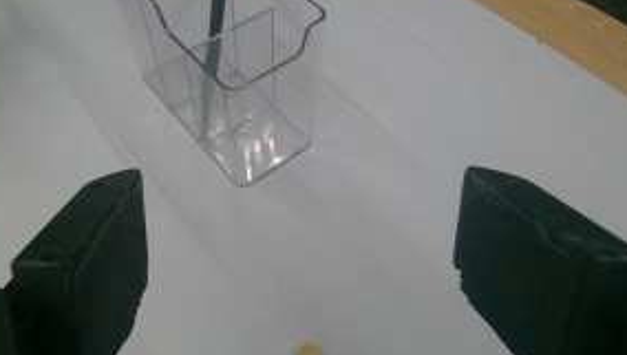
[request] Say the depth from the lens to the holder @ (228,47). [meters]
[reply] Roughly 0.255 meters.
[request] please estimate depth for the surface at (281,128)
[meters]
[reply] Roughly 0.273 meters.
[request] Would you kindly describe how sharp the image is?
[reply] Slightly soft and grainy
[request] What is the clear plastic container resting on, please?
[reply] A pale, flat surface
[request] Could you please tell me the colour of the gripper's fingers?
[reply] The gripper's fingers are black.
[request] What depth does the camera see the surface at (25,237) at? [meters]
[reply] Roughly 0.265 meters.
